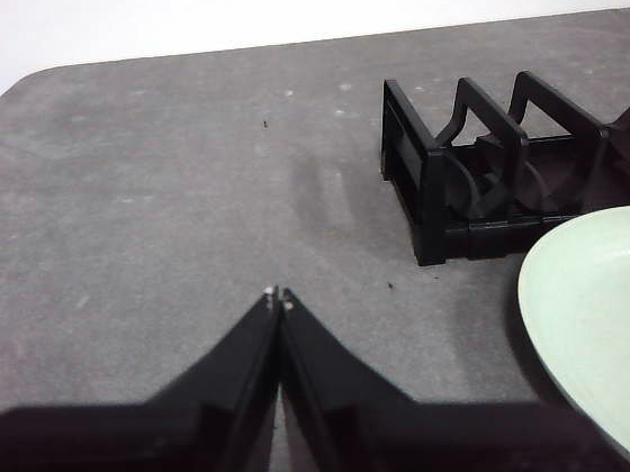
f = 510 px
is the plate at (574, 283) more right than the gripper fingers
Yes
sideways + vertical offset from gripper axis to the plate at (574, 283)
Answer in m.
Move 0.166 m to the right and 0.073 m down.
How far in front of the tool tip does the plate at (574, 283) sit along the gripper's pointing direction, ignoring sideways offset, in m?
It's 0.151 m.
